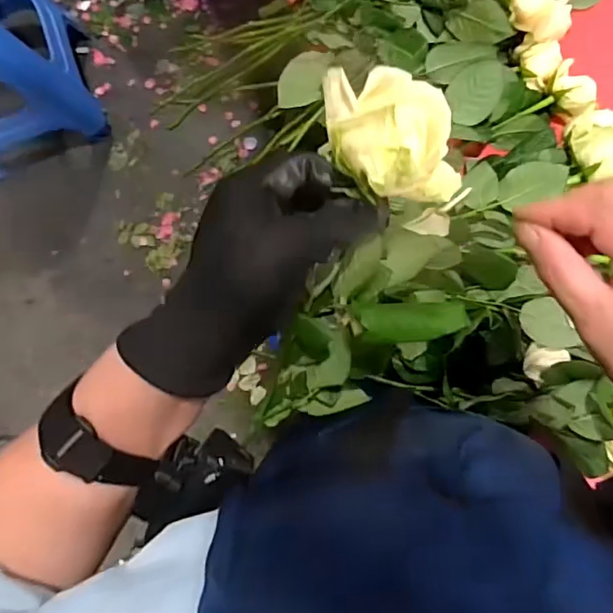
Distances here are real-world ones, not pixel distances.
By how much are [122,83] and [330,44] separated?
1125 mm

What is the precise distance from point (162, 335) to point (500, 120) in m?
0.458

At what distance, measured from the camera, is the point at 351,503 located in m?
0.236

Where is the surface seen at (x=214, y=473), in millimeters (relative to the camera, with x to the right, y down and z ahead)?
(-46, 87, 311)

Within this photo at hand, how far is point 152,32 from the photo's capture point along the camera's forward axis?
1.506 m

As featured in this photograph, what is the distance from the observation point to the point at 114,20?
152.1cm

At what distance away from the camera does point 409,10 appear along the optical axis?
0.530 metres

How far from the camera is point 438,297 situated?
49.8 centimetres

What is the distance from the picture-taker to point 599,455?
50.6 centimetres

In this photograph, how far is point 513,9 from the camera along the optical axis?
0.516 m

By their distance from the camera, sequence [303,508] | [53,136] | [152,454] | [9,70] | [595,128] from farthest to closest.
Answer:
1. [53,136]
2. [9,70]
3. [595,128]
4. [152,454]
5. [303,508]

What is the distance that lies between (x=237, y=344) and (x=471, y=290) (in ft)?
1.038

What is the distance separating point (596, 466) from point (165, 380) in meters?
0.435

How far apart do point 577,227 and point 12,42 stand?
1.277m

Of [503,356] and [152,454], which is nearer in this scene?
[152,454]

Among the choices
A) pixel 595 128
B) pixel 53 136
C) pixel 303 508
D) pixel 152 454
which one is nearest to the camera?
pixel 303 508

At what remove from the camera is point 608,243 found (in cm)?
22.5

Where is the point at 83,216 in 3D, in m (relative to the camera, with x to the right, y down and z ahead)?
(-0.577, -0.255, 1.496)

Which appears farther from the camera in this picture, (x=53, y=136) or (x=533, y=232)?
(x=53, y=136)

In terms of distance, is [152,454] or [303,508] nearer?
[303,508]

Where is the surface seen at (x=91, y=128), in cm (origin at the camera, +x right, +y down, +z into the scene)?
(-54.3, -47.4, 142.2)

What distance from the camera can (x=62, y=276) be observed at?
1.507 meters

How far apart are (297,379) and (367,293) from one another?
0.128 metres
